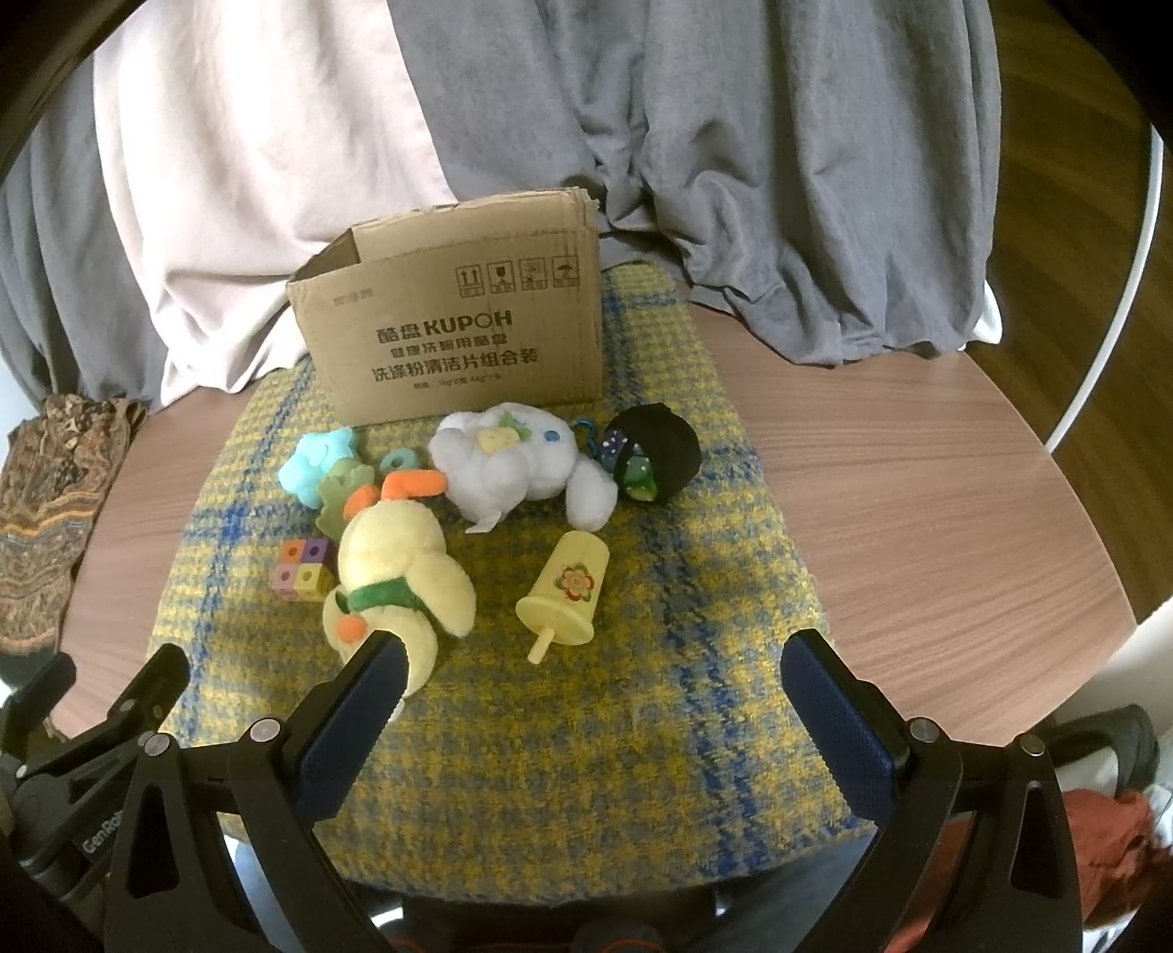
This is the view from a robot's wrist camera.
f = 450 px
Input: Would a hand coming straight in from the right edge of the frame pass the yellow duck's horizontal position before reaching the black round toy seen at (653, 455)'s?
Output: no
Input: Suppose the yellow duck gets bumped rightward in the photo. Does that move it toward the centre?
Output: yes
